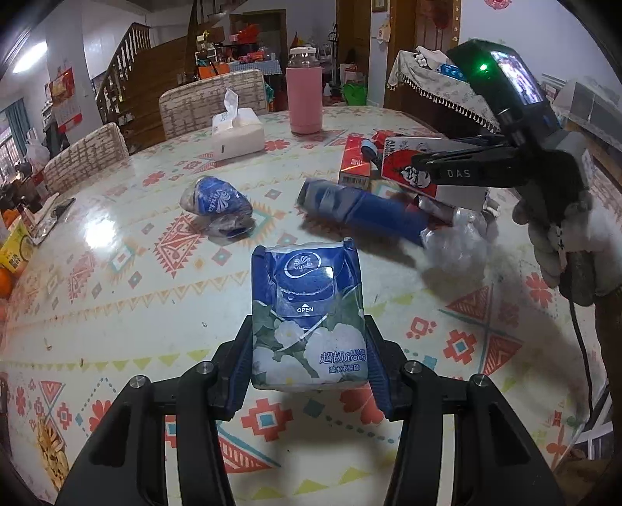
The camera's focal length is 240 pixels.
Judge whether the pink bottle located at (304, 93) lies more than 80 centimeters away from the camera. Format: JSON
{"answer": false}
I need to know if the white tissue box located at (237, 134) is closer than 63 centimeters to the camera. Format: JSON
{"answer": true}
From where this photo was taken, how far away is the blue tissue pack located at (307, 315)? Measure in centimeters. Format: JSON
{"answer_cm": 10}
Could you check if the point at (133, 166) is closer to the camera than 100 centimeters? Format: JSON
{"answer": true}
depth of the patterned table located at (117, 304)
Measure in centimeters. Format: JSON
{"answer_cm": 20}
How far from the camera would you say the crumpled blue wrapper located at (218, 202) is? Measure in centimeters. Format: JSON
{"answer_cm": 25}
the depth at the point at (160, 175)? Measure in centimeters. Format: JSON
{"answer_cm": 38}
